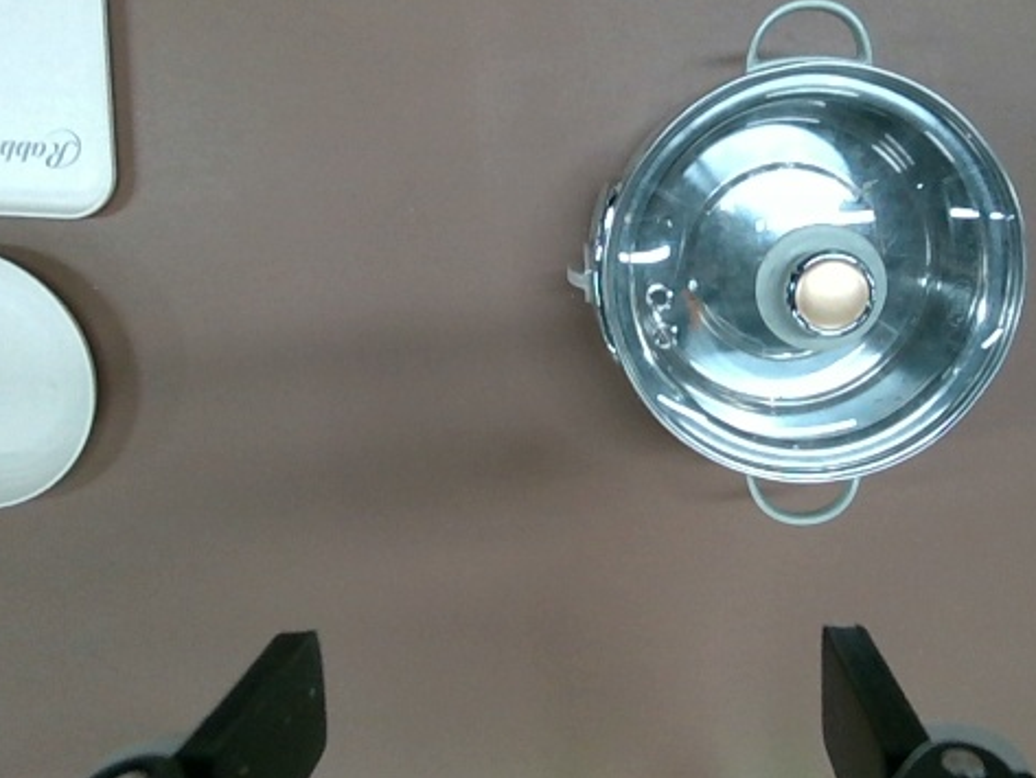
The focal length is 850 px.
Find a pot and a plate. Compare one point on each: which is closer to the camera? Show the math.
Pot: at (802, 277), depth ≈ 44.1 cm
Plate: at (7, 364), depth ≈ 63.1 cm
Compare the depths: 44.1 < 63.1
Closer: pot
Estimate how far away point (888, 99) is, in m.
0.479
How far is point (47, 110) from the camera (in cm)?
59.9
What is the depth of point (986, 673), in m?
0.670
